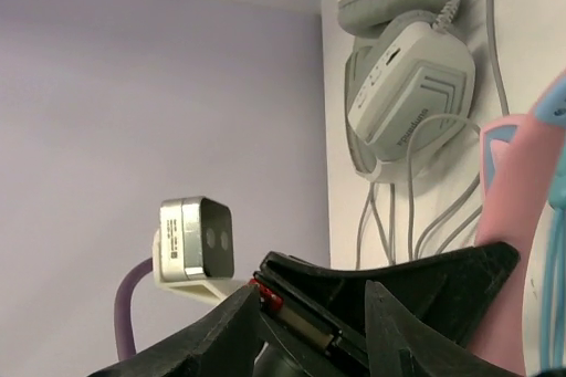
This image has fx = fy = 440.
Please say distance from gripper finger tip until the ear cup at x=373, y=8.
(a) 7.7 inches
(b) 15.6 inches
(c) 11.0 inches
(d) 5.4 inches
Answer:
c
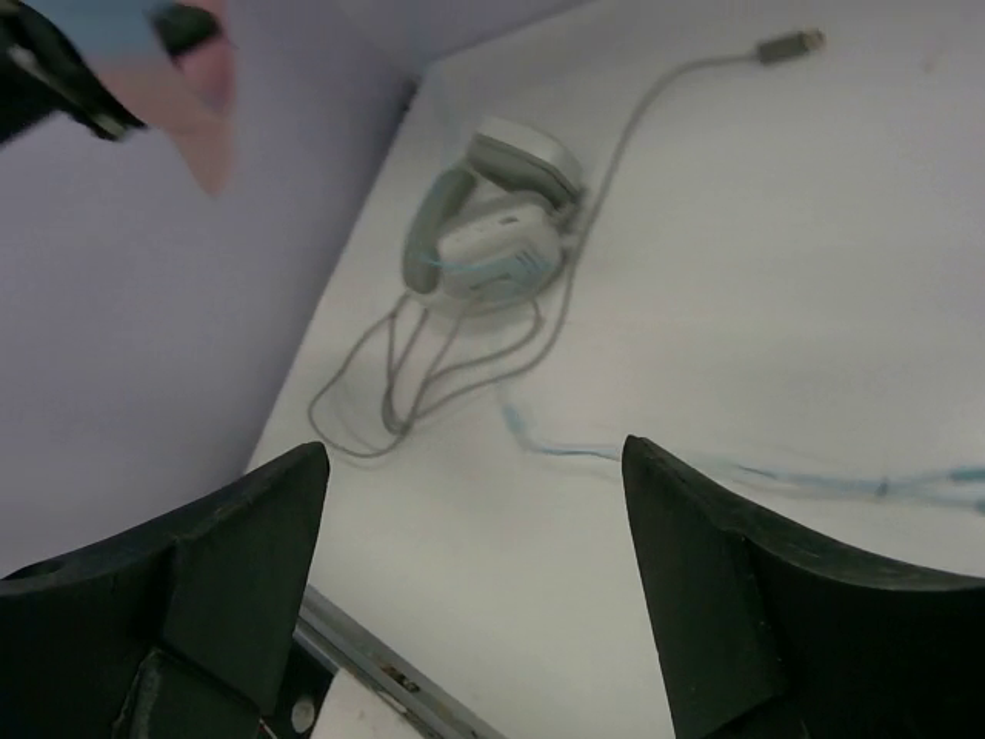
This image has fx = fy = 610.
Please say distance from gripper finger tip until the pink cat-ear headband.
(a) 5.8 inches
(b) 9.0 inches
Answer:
b
